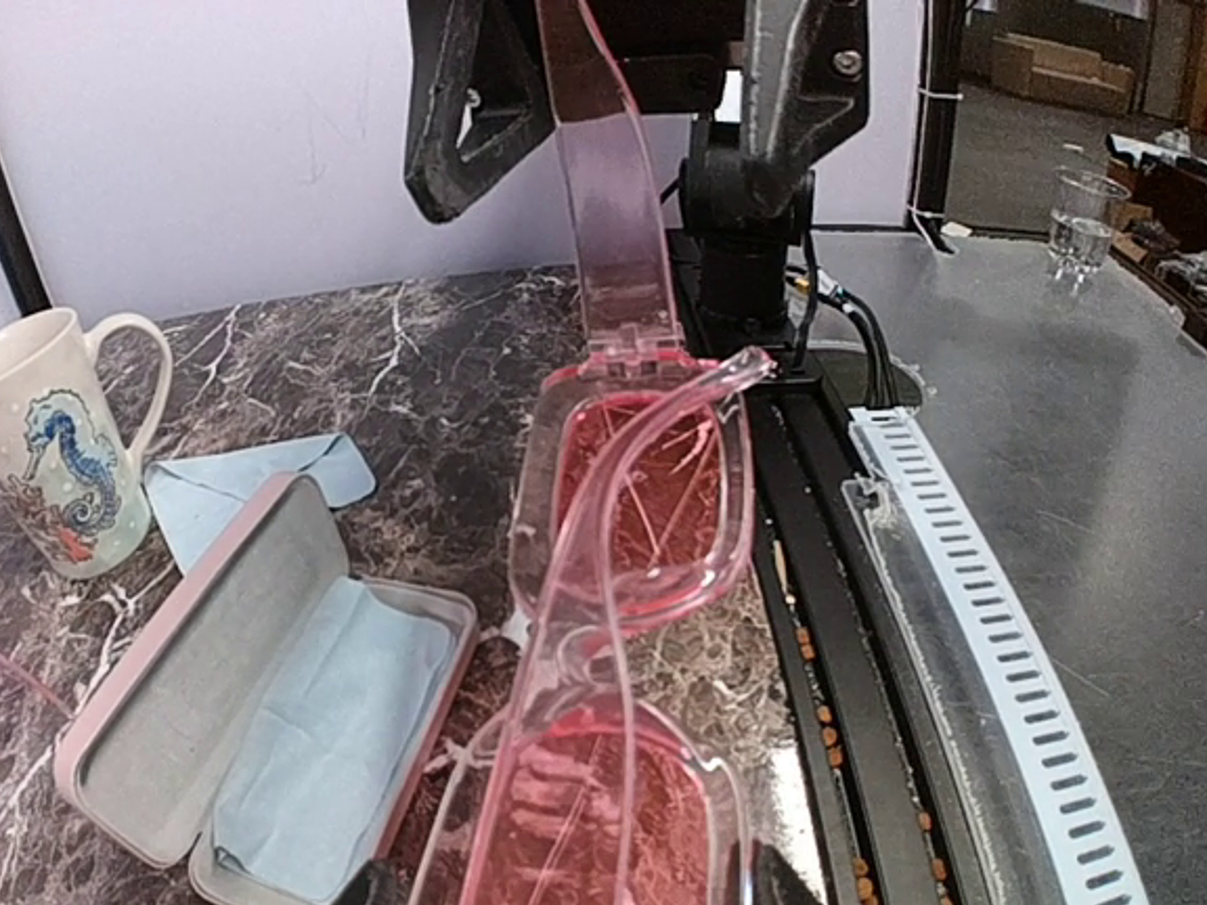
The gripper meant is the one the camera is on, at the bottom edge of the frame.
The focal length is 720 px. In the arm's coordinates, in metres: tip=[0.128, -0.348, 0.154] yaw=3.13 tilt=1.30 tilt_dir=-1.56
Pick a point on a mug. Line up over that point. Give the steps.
Mug: at (49, 440)
Spot straight below the gripper: below the image
Error right in the image ≈ -0.269 m
Error up in the image ≈ 0.222 m
Image right, in the arm's axes = (cos(yaw), sin(yaw)) = (cos(3.13), sin(3.13)) = (-1.000, 0.012)
Image up, in the arm's axes = (-sin(yaw), cos(yaw)) = (-0.012, -1.000)
Move = error right × image right + error up × image up = -0.269 × (-1.000, 0.012) + 0.222 × (-0.012, -1.000) = (0.266, -0.225) m
New position = tip + move = (0.128, -0.348) + (0.266, -0.225) = (0.394, -0.573) m
Distance to move = √(0.266² + (-0.225)²) = 0.348 m
Lined up to begin with (within 0.02 m)? 0.348 ≥ 0.02, so no
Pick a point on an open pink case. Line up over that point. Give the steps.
Open pink case: at (185, 671)
Spot straight below the gripper: below the image
Error right in the image ≈ -0.141 m
Error up in the image ≈ 0.101 m
Image right, in the arm's axes = (cos(yaw), sin(yaw)) = (cos(3.13), sin(3.13)) = (-1.000, 0.012)
Image up, in the arm's axes = (-sin(yaw), cos(yaw)) = (-0.012, -1.000)
Move = error right × image right + error up × image up = -0.141 × (-1.000, 0.012) + 0.101 × (-0.012, -1.000) = (0.140, -0.103) m
New position = tip + move = (0.128, -0.348) + (0.140, -0.103) = (0.268, -0.451) m
Distance to move = √(0.140² + (-0.103)²) = 0.174 m
Lined up to begin with (within 0.02 m)? 0.174 ≥ 0.02, so no
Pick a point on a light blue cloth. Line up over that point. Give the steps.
Light blue cloth: at (321, 734)
Spot straight below the gripper: below the image
Error right in the image ≈ -0.109 m
Error up in the image ≈ 0.112 m
Image right, in the arm's axes = (cos(yaw), sin(yaw)) = (cos(3.13), sin(3.13)) = (-1.000, 0.012)
Image up, in the arm's axes = (-sin(yaw), cos(yaw)) = (-0.012, -1.000)
Move = error right × image right + error up × image up = -0.109 × (-1.000, 0.012) + 0.112 × (-0.012, -1.000) = (0.108, -0.113) m
New position = tip + move = (0.128, -0.348) + (0.108, -0.113) = (0.236, -0.461) m
Distance to move = √(0.108² + (-0.113)²) = 0.156 m
Lined up to begin with (within 0.02 m)? 0.156 ≥ 0.02, so no
